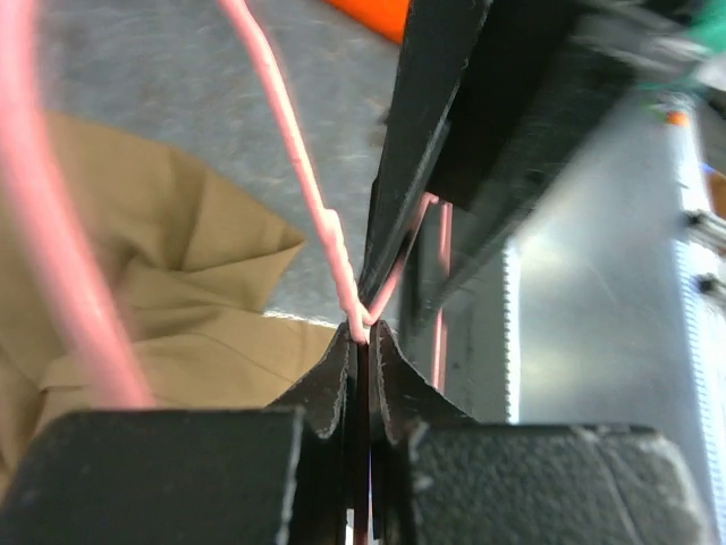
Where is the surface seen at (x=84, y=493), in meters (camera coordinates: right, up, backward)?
(-0.020, -0.016, -0.031)

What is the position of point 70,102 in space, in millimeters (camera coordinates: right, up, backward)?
(-227, 130, -335)

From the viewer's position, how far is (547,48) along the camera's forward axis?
114 millimetres

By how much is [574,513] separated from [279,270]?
13.35 inches

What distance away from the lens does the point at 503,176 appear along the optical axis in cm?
13.6

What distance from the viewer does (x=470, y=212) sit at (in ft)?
0.473

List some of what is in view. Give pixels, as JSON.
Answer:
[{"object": "hanger wire", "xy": [289, 136]}]

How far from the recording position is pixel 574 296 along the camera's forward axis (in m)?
0.546

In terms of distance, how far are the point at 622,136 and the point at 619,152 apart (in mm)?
36

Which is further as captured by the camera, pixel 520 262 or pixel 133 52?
pixel 520 262

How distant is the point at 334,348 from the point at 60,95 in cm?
34.8

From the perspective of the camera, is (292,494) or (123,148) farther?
(123,148)

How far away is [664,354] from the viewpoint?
0.601 m

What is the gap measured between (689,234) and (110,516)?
2.859 ft

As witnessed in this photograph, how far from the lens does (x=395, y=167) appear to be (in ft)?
0.455

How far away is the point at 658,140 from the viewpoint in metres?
0.755

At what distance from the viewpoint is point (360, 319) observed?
0.445 ft

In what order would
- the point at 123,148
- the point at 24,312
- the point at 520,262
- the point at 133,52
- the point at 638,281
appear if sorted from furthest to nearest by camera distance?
the point at 638,281, the point at 520,262, the point at 133,52, the point at 123,148, the point at 24,312
